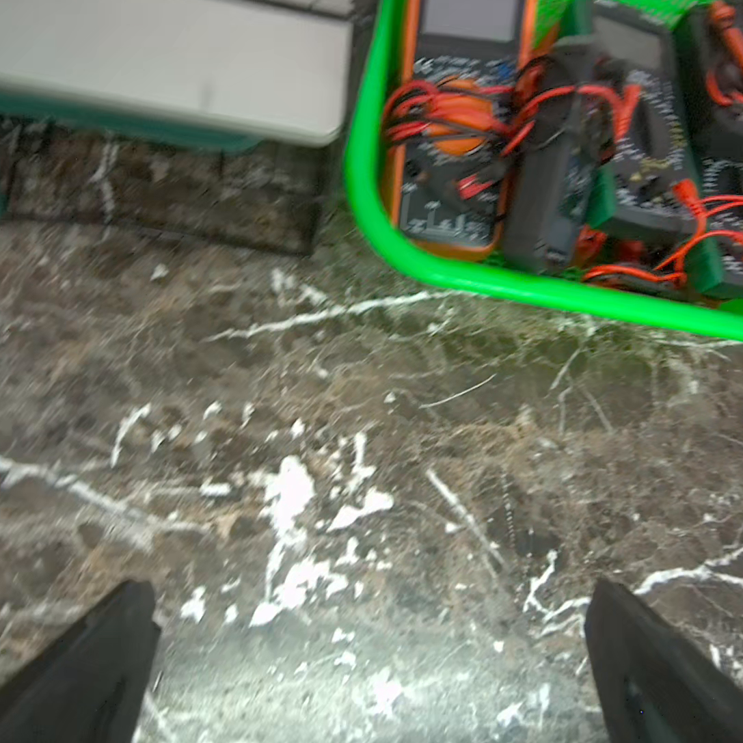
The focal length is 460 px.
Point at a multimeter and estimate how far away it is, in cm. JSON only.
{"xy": [636, 209], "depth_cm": 29.0}
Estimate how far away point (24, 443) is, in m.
0.30
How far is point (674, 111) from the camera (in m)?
0.32
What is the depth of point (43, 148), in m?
0.33
